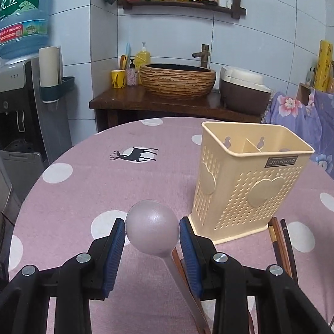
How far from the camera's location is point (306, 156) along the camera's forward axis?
187 mm

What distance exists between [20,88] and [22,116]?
0.460 feet

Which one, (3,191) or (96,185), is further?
(3,191)

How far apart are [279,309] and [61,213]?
314 mm

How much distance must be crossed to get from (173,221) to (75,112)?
0.956 m

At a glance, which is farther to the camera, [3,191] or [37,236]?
[3,191]

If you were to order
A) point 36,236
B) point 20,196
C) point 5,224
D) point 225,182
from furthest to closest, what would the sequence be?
1. point 20,196
2. point 5,224
3. point 36,236
4. point 225,182

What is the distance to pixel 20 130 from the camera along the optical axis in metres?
0.652

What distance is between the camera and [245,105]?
0.739 metres

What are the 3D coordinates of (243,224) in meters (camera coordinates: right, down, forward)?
(0.110, 0.080, 0.245)

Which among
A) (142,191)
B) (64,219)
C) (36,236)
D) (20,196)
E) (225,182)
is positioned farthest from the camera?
(20,196)

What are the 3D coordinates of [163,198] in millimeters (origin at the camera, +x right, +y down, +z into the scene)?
(-5, 53, 324)

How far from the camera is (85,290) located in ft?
0.187

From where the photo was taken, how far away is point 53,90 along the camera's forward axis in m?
0.609

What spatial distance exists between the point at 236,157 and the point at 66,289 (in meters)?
0.154

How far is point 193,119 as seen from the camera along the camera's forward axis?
643 mm

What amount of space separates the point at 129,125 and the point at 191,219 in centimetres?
37.4

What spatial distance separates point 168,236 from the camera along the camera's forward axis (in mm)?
116

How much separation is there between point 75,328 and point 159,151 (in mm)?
423

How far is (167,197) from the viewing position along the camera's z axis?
1.067ft

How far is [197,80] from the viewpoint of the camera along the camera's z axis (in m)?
0.760

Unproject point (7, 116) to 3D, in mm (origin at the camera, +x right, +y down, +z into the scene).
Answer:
(-726, -243, 615)

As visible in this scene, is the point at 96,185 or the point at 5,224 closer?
the point at 96,185
